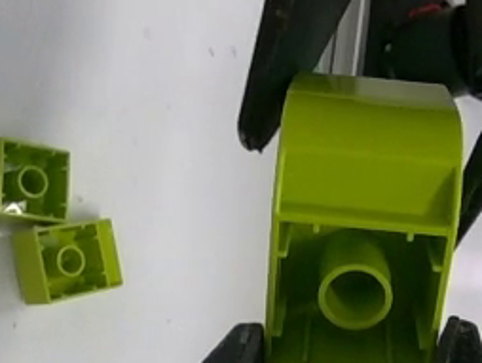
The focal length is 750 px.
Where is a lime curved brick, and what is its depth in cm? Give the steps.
Position in the image: (69, 259)
Endpoints: (16, 271), (116, 251)
Size in pixels = sqrt((116 - 16)^2 + (271 - 251)^2) = 102 px
Real size ≈ 4.3 cm
Depth = focal length * real size / size in pixels = 750 * 4.3 / 102 = 31.6 cm
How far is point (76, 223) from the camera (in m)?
0.322
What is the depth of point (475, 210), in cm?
14.8
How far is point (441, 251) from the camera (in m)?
0.136
